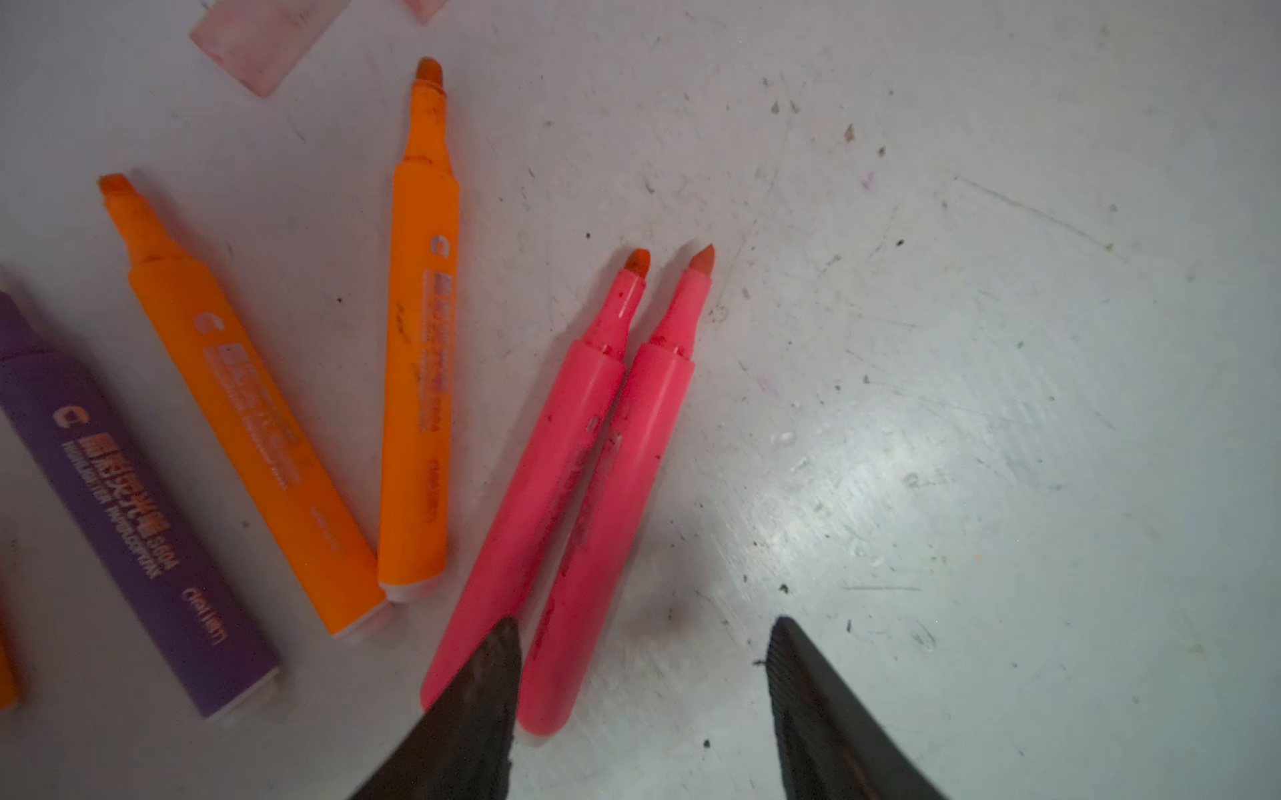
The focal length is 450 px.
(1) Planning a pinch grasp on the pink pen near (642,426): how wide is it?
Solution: About 1.4 cm.
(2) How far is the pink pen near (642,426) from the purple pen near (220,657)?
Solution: Approximately 11.8 cm.
